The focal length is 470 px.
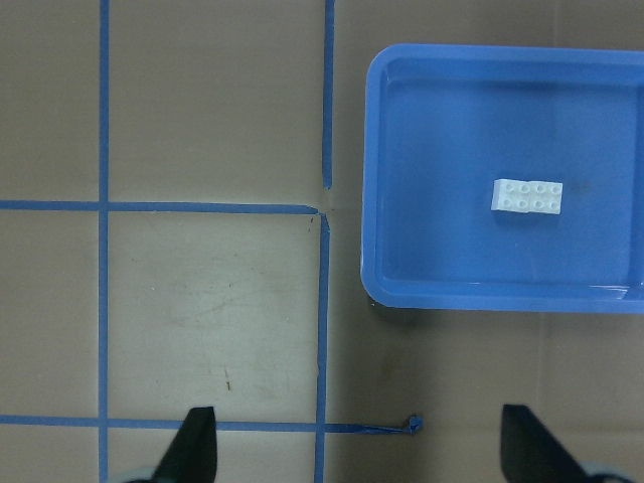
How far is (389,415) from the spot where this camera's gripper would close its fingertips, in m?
0.38

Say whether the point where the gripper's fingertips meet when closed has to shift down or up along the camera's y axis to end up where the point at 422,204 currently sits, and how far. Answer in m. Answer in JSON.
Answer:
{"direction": "up", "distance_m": 0.099}

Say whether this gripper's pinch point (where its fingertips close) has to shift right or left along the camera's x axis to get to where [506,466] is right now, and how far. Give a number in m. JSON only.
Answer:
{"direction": "right", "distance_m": 0.042}

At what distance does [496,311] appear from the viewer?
510 millimetres

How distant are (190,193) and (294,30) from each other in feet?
0.68

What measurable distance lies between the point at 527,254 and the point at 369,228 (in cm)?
17.9

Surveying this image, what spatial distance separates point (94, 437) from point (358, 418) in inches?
11.64

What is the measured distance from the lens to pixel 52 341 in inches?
20.26

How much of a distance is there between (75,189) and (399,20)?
1.291 ft

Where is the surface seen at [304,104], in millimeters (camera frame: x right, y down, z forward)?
(-22, -150, 501)

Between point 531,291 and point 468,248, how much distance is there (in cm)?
7.9

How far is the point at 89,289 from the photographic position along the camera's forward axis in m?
0.51

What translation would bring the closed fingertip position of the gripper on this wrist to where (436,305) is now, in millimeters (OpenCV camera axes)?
(103, 6, 321)

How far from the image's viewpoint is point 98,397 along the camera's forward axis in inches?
20.36

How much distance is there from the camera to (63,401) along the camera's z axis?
0.52 meters

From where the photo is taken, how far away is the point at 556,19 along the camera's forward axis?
495 millimetres

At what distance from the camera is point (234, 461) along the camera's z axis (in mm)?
519

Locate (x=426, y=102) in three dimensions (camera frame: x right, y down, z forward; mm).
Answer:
(109, -151, 499)

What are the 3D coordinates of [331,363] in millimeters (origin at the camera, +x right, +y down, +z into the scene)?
(8, 133, 514)

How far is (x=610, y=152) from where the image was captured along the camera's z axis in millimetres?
501

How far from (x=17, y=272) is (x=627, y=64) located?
677 mm

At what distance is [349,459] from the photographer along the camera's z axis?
1.701 ft
